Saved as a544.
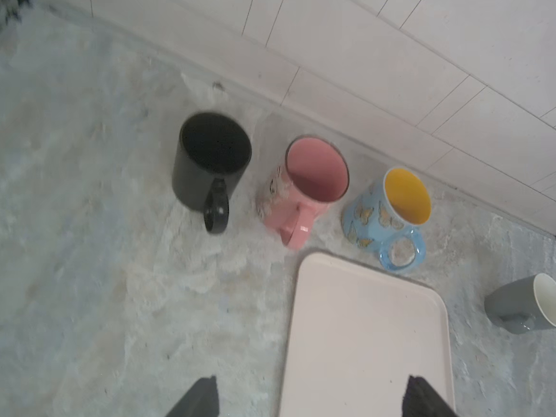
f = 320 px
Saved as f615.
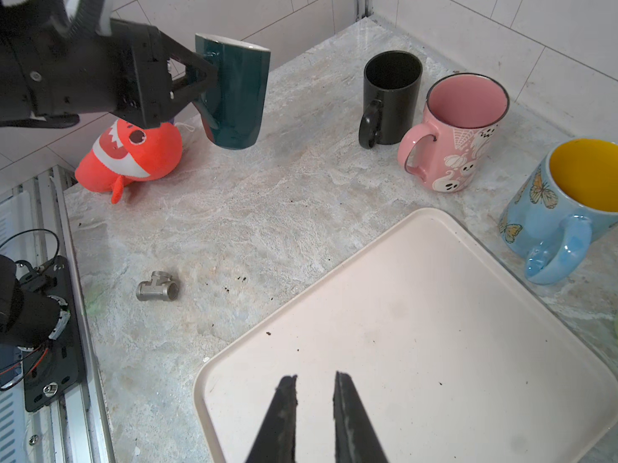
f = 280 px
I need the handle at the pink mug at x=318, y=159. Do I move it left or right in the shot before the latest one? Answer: Left.
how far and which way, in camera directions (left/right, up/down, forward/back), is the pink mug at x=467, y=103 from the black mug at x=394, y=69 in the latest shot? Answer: Right 7.2 cm; down 7.7 cm; back 7.2 cm.
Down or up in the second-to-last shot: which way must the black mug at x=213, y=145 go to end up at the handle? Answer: Down.
